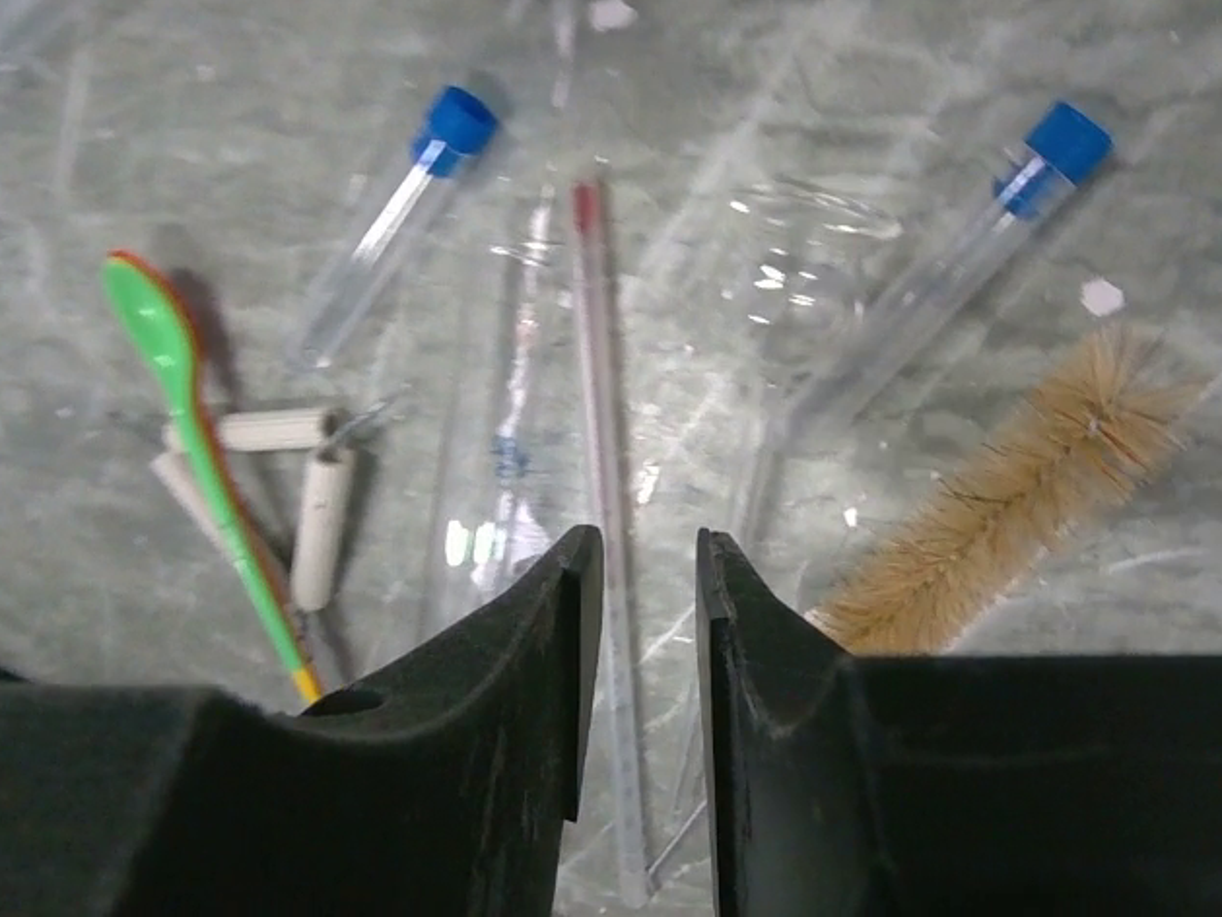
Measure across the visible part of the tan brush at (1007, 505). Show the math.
True span ≈ 2.6 cm
Edges: (965, 463), (1050, 548)
Span in the image = √((1050 − 965)² + (548 − 463)²) = 120 px
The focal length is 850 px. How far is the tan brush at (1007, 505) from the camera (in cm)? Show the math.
Distance = focal length × true span / span in the image = 850 × 2.6 / 120 = 18.4 cm
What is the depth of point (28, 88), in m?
0.22
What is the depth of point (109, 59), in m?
0.21
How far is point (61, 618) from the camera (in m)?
0.29
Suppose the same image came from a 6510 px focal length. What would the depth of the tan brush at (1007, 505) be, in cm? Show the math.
Distance = focal length × true span / span in the image = 6510 × 2.6 / 120 = 141.1 cm
